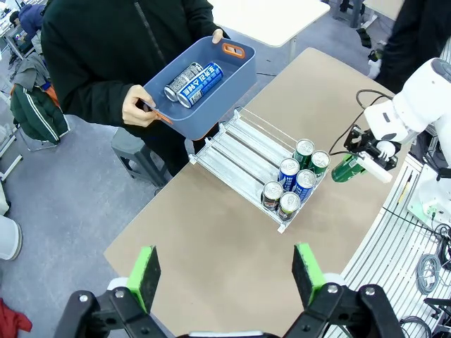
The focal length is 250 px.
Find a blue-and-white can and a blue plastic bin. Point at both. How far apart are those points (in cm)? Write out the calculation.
Blue-and-white can: at (289, 170), depth ≈ 63.9 cm
Blue plastic bin: at (193, 122), depth ≈ 57.8 cm
Offset in the image plane ≈ 26.3 cm
Depth offset = 63.9 - 57.8 = 6.1 cm
Total distance = √(offset in the image plane² + depth offset²) = √(26.3² + 6.1²) = 27.0 cm
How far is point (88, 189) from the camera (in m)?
1.856
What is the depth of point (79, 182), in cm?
189.3
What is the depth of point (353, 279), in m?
0.738
